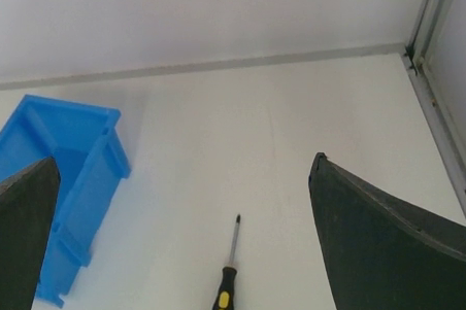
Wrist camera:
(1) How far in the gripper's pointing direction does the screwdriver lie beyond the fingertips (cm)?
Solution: 6.7 cm
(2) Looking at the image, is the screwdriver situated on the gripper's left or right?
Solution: right
